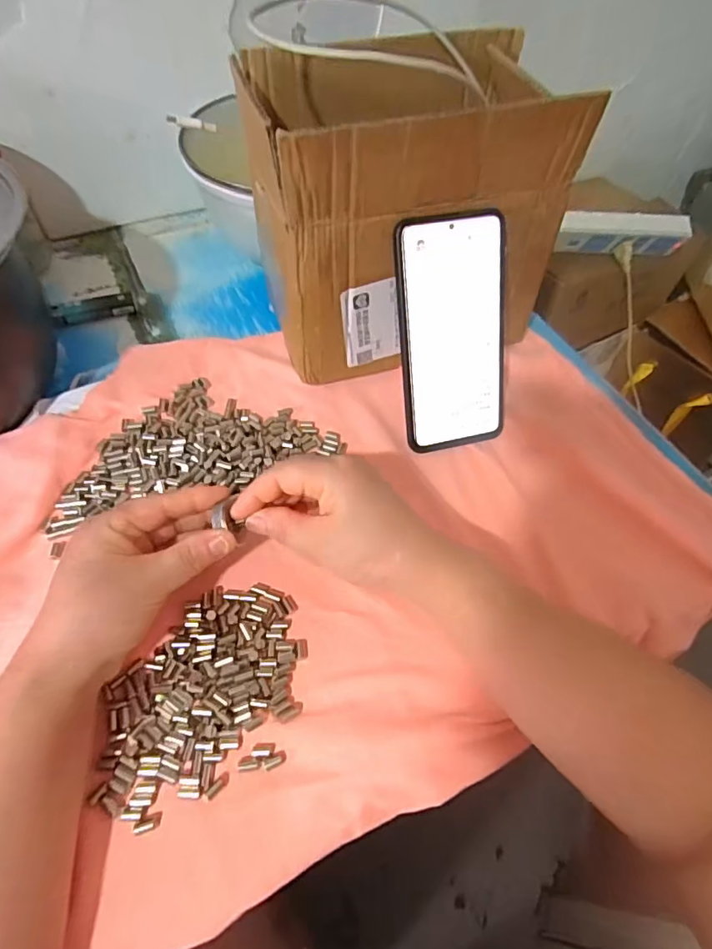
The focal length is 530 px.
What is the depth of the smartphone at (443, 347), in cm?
38.0
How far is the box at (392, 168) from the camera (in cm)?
40.6
